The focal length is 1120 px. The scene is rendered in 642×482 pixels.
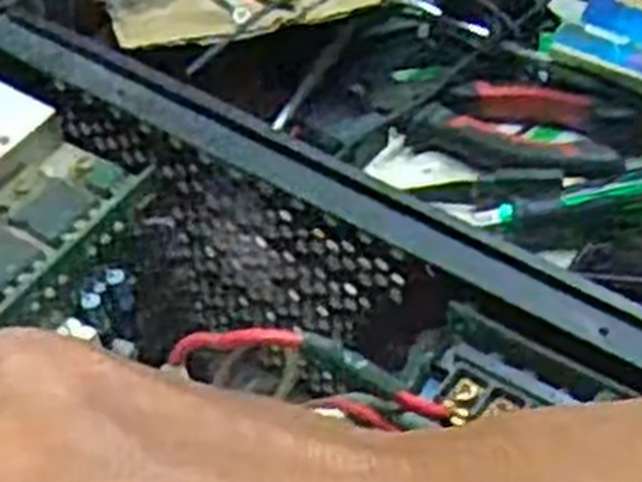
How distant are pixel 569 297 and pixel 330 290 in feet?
0.306

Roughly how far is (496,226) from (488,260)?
6.36 inches

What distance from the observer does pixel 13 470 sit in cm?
16.8

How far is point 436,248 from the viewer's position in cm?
30.1

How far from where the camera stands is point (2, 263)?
32.3 cm

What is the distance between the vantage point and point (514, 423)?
0.222 meters

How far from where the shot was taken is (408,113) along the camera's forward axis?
505 mm

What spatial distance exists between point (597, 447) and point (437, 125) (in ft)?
0.990

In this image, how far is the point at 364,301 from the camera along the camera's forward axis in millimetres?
351

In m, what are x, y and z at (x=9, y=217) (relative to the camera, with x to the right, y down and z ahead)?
(-0.088, -0.006, 0.333)

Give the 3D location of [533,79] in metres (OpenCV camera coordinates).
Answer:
(0.097, -0.074, 0.507)

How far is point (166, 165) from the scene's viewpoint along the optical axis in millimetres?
363

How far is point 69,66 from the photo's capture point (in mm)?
352

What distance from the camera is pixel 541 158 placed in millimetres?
477

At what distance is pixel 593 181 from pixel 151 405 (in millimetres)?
306

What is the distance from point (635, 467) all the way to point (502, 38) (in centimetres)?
33.5

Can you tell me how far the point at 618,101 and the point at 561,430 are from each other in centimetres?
29.7

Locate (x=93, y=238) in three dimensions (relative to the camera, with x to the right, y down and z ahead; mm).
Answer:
(-63, 0, 325)
